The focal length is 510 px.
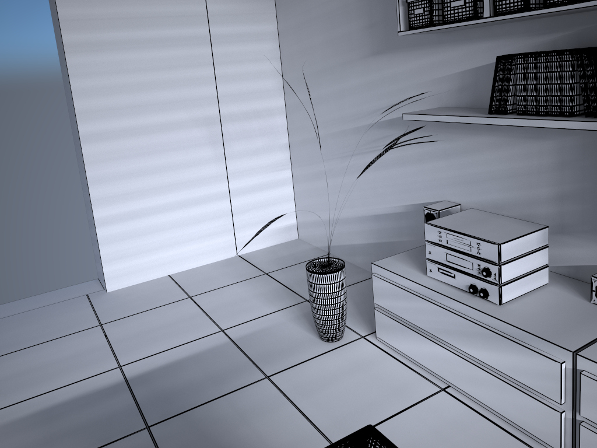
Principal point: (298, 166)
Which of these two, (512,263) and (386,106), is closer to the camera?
(512,263)

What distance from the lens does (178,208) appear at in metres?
4.05

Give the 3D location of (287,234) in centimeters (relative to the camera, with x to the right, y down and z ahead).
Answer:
(-10, 60, 458)

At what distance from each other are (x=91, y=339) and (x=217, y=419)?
1.24 meters

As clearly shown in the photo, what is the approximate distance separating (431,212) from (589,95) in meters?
1.10

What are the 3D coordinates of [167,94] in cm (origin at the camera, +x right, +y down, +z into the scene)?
(-100, -55, 390)

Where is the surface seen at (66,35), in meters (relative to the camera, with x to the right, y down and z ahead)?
(-1.58, -0.89, 3.51)

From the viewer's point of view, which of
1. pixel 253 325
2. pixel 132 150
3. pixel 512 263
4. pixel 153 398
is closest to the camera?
pixel 512 263

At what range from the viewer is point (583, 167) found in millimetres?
2221

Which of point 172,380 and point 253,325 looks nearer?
point 172,380

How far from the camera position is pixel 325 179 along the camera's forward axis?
407cm

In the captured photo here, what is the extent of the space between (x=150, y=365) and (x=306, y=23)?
2583mm

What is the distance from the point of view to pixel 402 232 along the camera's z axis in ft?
11.0

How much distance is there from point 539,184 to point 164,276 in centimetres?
285

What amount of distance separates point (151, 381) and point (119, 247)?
143 centimetres

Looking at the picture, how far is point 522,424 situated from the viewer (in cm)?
202

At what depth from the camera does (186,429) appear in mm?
2261

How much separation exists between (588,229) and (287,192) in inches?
105

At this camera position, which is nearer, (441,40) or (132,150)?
(441,40)

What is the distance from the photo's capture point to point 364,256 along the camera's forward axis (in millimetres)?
3785

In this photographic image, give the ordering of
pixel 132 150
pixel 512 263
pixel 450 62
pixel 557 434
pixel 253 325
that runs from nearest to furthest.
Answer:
pixel 557 434 < pixel 512 263 < pixel 450 62 < pixel 253 325 < pixel 132 150

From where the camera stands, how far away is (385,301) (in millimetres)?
2669

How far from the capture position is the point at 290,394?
244 cm
